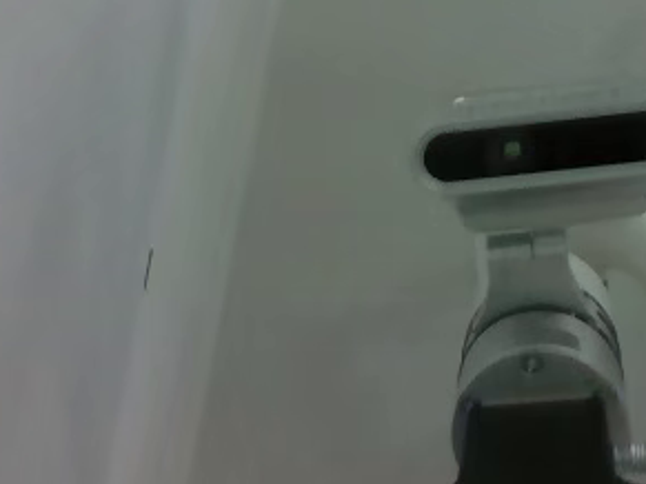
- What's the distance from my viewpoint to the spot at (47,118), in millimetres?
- ~992 mm
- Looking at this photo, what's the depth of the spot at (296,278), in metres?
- ~1.544 m
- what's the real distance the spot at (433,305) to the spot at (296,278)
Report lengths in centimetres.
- ~16.0 cm
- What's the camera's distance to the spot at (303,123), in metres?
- ~1.520 m
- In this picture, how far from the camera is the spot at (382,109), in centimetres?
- ~151.1 cm
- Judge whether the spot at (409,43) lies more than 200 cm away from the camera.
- no
